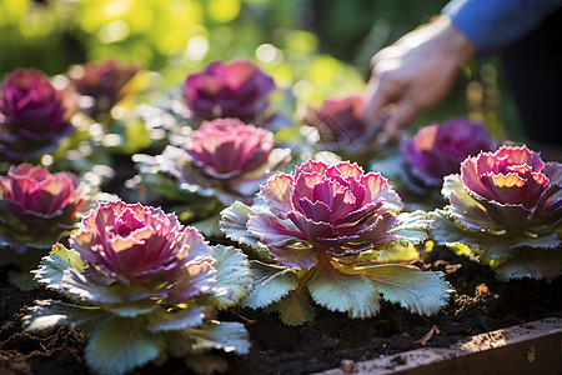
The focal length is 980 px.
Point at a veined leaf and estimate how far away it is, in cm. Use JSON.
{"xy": [410, 286], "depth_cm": 113.0}
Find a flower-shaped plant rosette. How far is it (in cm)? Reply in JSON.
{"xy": [334, 244], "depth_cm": 109.3}
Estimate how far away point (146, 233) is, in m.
1.03
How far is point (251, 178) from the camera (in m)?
1.31
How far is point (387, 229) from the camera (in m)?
1.12
